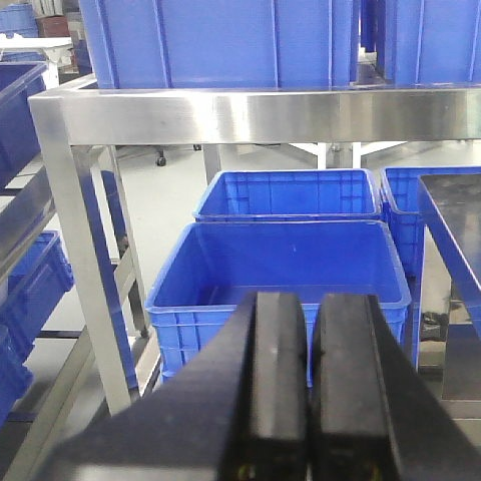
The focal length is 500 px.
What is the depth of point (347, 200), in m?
1.334
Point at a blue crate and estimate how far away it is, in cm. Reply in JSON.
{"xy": [220, 261], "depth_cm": 107.5}
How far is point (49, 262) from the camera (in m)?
1.252
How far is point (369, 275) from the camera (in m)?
1.076
